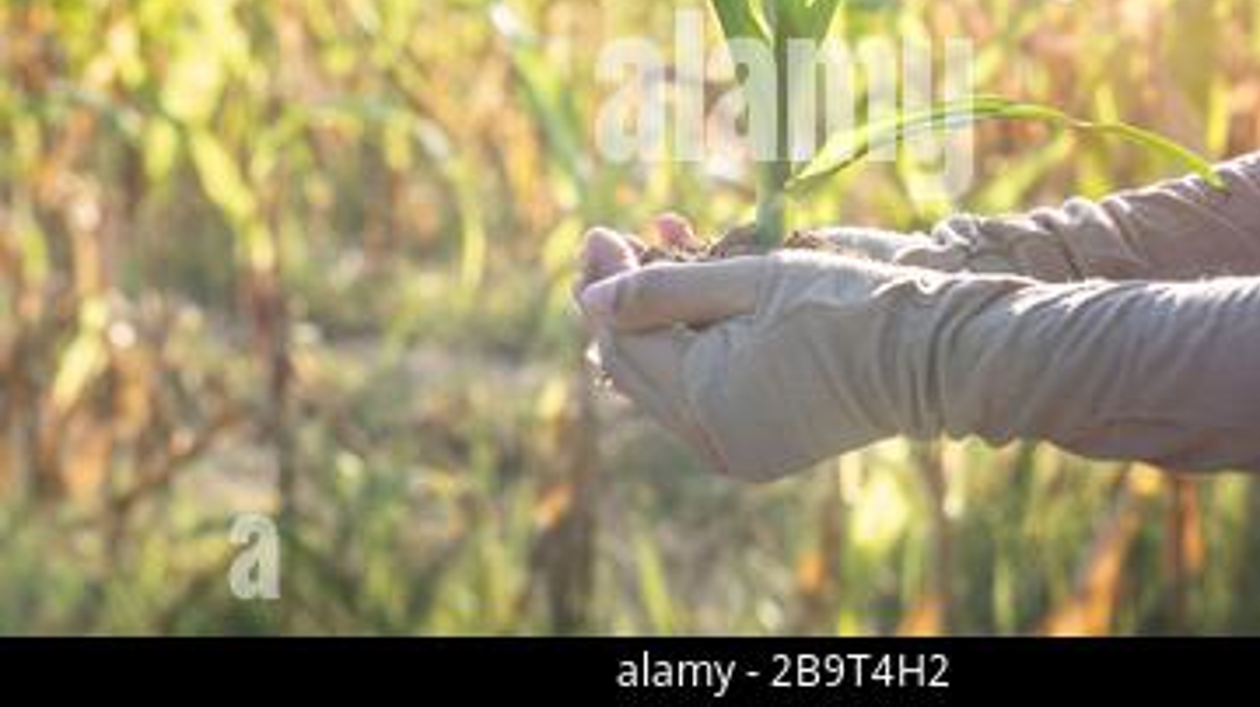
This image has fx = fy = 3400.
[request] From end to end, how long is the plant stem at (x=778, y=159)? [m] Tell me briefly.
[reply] around 0.09 metres
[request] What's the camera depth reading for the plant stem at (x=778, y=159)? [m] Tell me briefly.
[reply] The depth is 1.46 metres.
